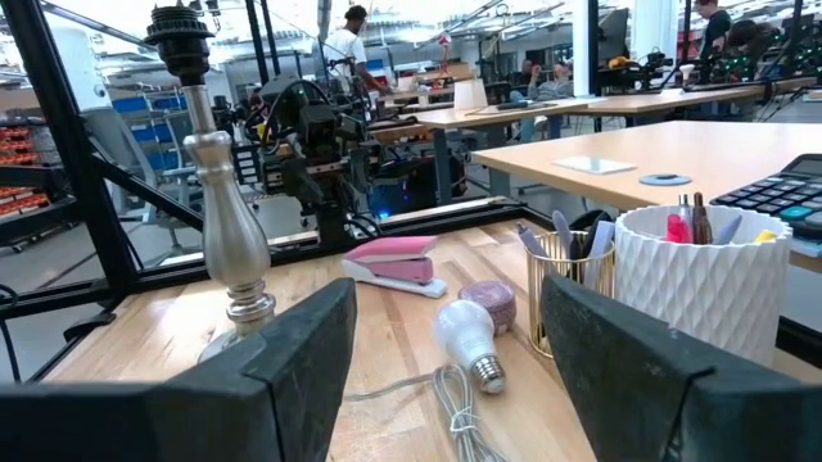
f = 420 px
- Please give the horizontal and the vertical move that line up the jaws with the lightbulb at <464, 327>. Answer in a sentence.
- The sideways and vertical offset from the gripper's axis to the lightbulb at <464, 327> is 3.9 cm right and 16.5 cm down.
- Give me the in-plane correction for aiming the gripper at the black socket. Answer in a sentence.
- For the TCP to aim directly at the black socket, the required in-plane correction is 19.4 cm left and 8.4 cm up.
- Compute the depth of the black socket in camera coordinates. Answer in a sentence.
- The distance between the lens and the black socket is 32.7 cm.
